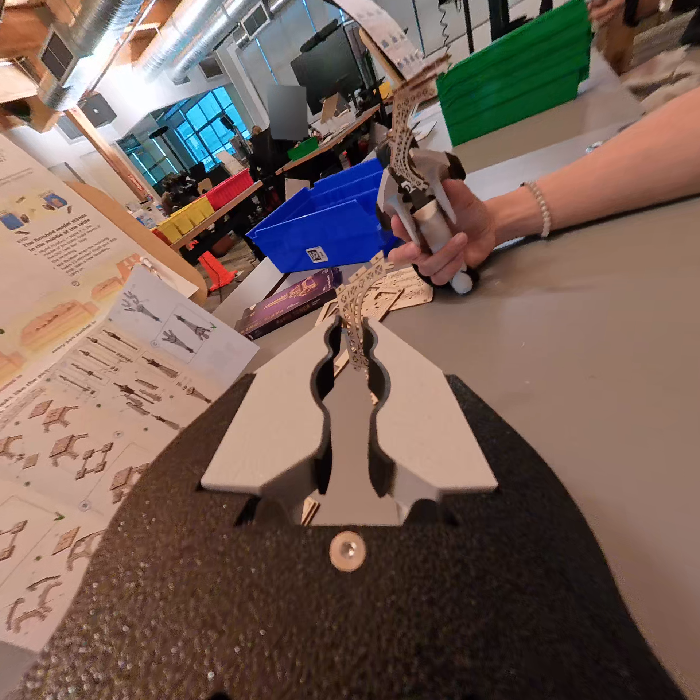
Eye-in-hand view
If you stretched a string from the wooden sheets at <401, 291> straight to the instruction sheet at <113, 397>, how long would it be?
A. 360 mm B. 166 mm
A. 360 mm

Judging by depth only, is the purple box at <288, 307> nearer to the viewer than the grey worktop at <568, 378>?
A. Yes B. No
B. No

From this vantage point, how far off is the wooden sheets at <401, 291>?
A. 377 mm B. 231 mm
A. 377 mm

